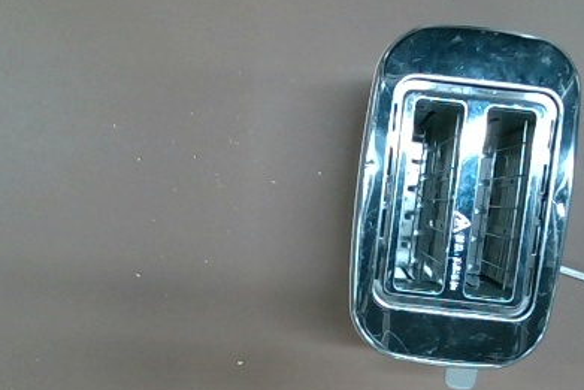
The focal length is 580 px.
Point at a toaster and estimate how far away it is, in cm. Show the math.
Position in the image: (466, 233)
Endpoints: (440, 365), (484, 29)
Apparent size = sqrt((484 - 440)**2 + (365 - 29)**2) = 339 px
Actual size ~ 24.5 cm
Depth = focal length * actual size / apparent size = 580 * 24.5 / 339 = 41.9 cm
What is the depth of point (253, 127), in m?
0.593
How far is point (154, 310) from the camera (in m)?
0.614
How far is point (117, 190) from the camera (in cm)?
60.2
